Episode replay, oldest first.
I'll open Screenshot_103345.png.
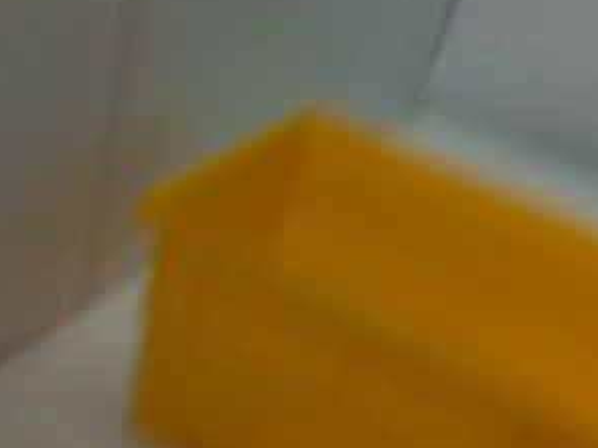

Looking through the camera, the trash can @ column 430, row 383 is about 44.0 cm away.
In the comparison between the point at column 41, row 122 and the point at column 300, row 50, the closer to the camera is the point at column 41, row 122.
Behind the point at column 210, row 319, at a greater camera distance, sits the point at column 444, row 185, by 8.9 cm.
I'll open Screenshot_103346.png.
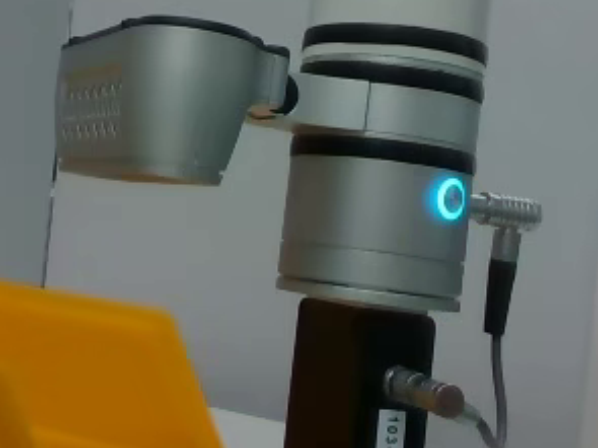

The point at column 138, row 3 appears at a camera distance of 91.2 cm.
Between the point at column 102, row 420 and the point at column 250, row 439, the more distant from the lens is the point at column 250, row 439.
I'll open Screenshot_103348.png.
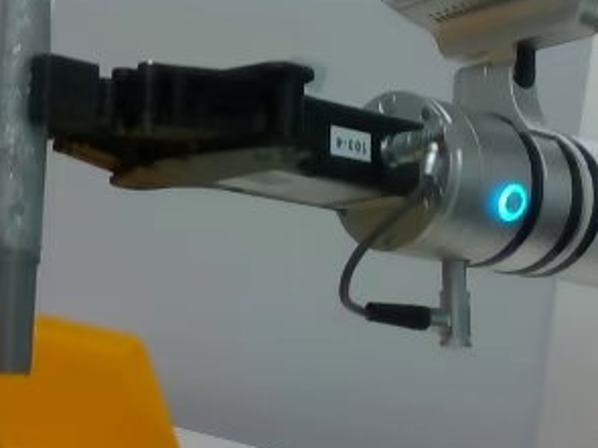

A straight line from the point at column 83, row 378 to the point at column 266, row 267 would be 39.3 cm long.
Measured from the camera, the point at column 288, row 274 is 92.4 cm away.
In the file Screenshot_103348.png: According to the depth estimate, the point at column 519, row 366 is 91.9 cm from the camera.
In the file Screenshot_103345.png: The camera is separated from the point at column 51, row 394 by 55.4 cm.
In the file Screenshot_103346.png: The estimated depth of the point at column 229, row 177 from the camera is 91.2 cm.
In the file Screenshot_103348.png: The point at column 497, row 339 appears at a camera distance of 91.9 cm.
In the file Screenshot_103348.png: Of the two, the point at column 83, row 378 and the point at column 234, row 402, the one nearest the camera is the point at column 83, row 378.
